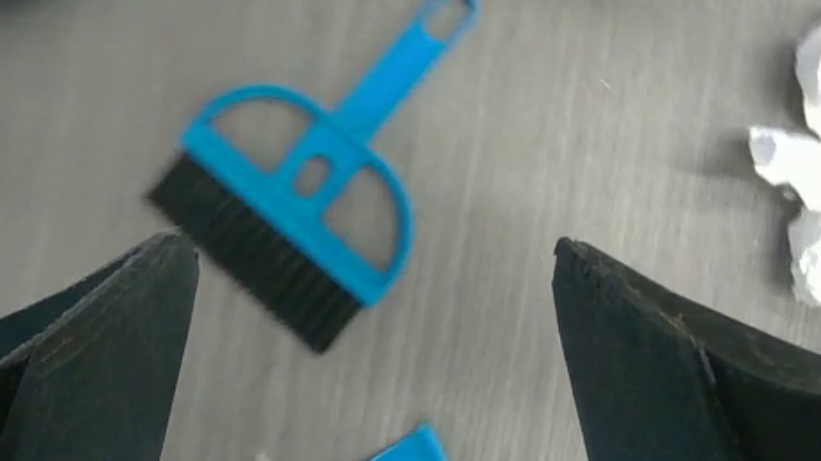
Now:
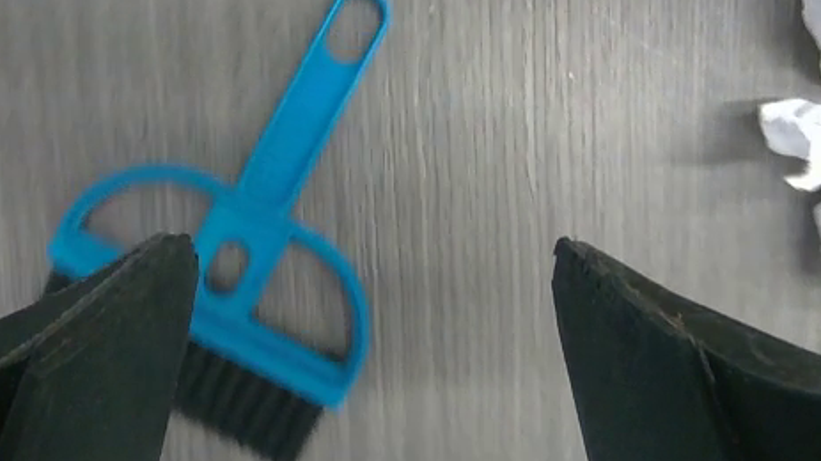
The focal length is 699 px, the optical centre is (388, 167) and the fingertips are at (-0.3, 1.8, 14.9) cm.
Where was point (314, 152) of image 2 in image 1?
[398, 101]
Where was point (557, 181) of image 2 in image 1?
[581, 164]
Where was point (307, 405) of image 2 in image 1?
[348, 300]
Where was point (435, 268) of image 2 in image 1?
[473, 211]
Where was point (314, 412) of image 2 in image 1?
[352, 308]
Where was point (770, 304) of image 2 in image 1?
[741, 301]
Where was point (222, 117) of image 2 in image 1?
[335, 62]
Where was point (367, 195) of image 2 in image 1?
[432, 143]
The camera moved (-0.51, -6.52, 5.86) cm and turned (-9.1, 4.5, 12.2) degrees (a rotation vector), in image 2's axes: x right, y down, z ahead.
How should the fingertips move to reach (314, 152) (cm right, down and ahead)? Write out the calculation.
Match in image 1: (398, 101)
Lens distortion: small
With the camera's turn undone = (398, 101) rotated by (9.1, -4.5, -12.2) degrees = (316, -8)
Disparity in y = -8 - 152 = -160 px
Pixels from centre = -8 - 167 = -175 px
Depth = (focal length · move down - pixels from centre · move ahead) / disparity = (699 · (-6.52) - (-175) · 5.86) / (-160) = (-4557.48 - (-1025.5)) / (-160) = -3531.98 / (-160) = 22.1 cm
Right of the camera = (x - centre x) · depth / focal length = (314 - 388) · 22.1 / 699 = -2.3 cm
Down from the camera = (y - centre y) · depth / focal length = (152 - 167) · 22.1 / 699 = -0.5 cm
Offset = (right, down, depth) - fingertips = (-2.3, -0.5, 22.1) - (-0.3, 1.8, 14.9) = (-2.0, -2.3, 7.2) cm
Is that point where the fingertips would close? no
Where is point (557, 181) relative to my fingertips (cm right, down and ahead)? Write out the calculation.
Match in image 1: (581, 164)
Lens distortion: small
With the camera's turn undone = (581, 164) rotated by (9.1, -4.5, -12.2) degrees = (509, 19)
Disparity in y = 19 - 181 = -162 px
Pixels from centre = 19 - 167 = -148 px
Depth = (focal length · move down - pixels from centre · move ahead) / disparity = (699 · (-6.52) - (-148) · 5.86) / (-162) = (-4557.48 - (-867.28)) / (-162) = -3690.2 / (-162) = 22.8 cm
Right of the camera = (x - centre x) · depth / focal length = (557 - 388) · 22.8 / 699 = 5.5 cm
Down from the camera = (y - centre y) · depth / focal length = (181 - 167) · 22.8 / 699 = 0.5 cm
Offset = (right, down, depth) - fingertips = (5.5, 0.5, 22.8) - (-0.3, 1.8, 14.9) = (5.8, -1.3, 7.9) cm
Is that point where the fingertips would close? no
